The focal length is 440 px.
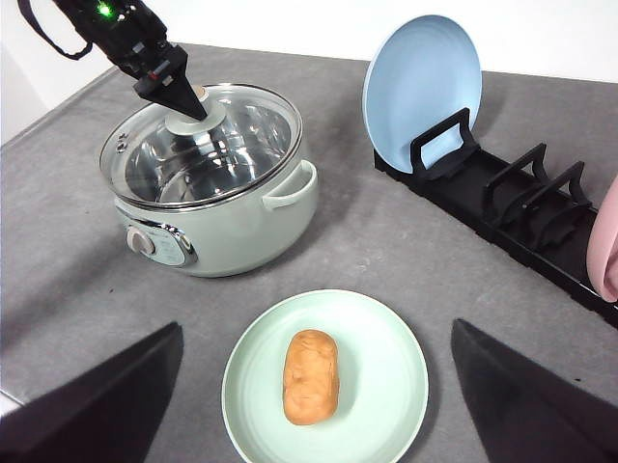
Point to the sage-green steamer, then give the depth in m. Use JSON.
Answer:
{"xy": [250, 226], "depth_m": 0.481}

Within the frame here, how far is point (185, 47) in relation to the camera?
3.431 ft

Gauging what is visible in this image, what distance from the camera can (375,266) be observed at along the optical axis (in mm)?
537

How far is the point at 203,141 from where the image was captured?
574 millimetres

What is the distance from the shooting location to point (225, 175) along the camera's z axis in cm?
60.3

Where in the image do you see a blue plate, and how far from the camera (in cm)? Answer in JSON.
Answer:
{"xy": [420, 83], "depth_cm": 59.3}

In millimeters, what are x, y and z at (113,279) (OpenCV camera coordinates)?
(-272, 65, 583)

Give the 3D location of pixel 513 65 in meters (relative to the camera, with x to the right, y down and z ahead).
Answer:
(0.341, -0.289, 0.767)

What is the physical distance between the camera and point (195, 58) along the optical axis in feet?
3.273

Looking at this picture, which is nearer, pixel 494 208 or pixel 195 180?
pixel 494 208

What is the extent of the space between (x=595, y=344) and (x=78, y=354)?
0.560 m

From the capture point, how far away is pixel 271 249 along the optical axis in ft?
1.709

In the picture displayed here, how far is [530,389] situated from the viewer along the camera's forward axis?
0.087 m

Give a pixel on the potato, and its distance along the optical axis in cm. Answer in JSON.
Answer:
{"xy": [312, 375], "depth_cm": 39.7}

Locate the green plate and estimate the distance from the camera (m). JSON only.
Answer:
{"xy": [386, 338], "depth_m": 0.458}

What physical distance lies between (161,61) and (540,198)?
0.420m

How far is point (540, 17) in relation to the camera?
2.284ft

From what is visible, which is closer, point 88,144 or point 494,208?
point 494,208

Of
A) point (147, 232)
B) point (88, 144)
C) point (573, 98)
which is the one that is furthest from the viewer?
point (88, 144)

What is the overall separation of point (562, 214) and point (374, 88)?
10.57 inches

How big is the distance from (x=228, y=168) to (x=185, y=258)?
0.538 feet

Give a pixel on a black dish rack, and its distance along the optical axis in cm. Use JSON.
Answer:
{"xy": [502, 203], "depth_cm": 55.3}
